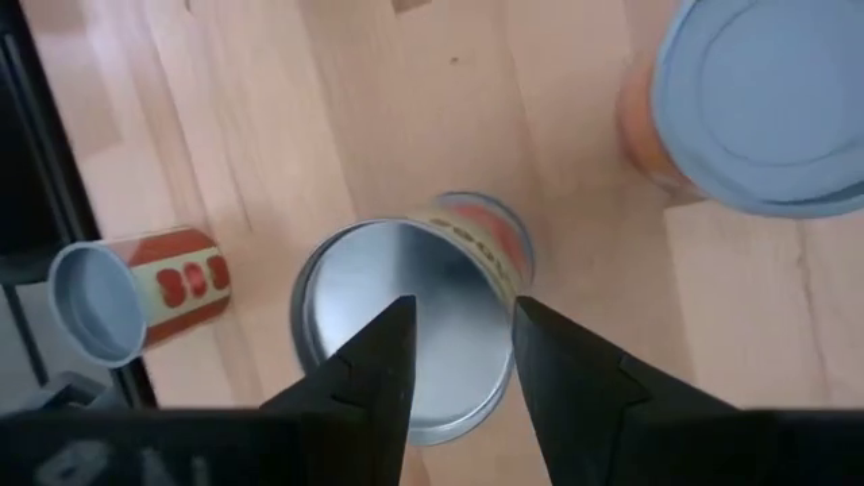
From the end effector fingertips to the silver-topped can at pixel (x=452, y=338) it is 1.3 cm.
